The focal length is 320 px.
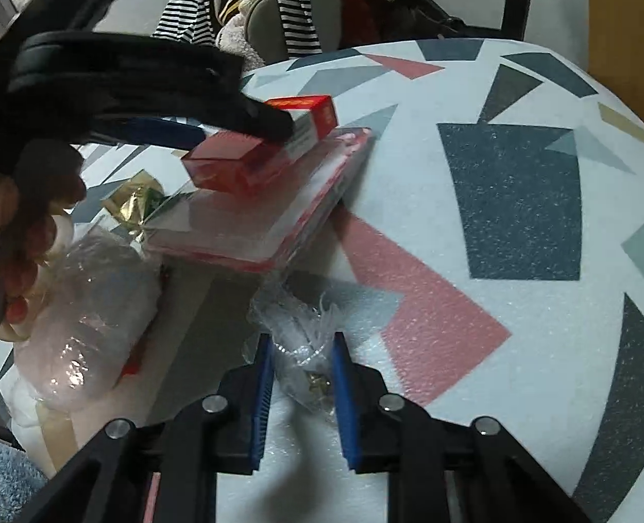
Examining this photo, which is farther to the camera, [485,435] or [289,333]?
[289,333]

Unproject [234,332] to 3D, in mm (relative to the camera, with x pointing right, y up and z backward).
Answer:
(-44, -36, -155)

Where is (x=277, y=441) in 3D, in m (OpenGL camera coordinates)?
(-0.017, -0.075, -0.116)

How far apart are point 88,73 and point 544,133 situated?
0.886ft

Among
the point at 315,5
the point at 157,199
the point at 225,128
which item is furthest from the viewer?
the point at 315,5

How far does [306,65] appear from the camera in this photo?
1.248 ft

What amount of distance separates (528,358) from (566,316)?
1.15 inches

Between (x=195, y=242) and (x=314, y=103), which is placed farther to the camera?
(x=314, y=103)

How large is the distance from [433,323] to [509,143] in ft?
0.487

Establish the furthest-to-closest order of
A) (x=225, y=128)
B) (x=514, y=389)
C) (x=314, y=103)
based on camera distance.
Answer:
(x=314, y=103)
(x=225, y=128)
(x=514, y=389)

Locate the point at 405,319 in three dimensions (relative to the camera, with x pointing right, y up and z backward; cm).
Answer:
(3.7, -2.5, -13.5)

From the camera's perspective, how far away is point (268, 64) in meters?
0.559

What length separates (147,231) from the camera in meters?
0.177

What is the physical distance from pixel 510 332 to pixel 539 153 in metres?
0.136

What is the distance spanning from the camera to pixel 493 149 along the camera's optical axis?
18.4 centimetres

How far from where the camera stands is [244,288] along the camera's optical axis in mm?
171

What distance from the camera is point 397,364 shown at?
12.4cm

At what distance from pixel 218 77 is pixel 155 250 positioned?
112mm

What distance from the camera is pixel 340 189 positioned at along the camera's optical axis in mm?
178

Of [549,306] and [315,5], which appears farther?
[315,5]

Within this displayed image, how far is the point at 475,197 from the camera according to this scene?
0.539 feet

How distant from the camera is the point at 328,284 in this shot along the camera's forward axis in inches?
6.18

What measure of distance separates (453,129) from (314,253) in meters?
0.144
